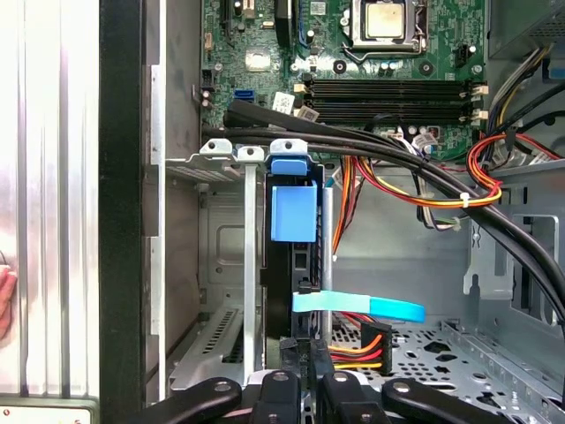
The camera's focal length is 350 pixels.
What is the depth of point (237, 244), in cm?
32.0
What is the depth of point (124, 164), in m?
0.15
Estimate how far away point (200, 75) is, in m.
0.30
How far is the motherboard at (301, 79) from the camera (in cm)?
30.3
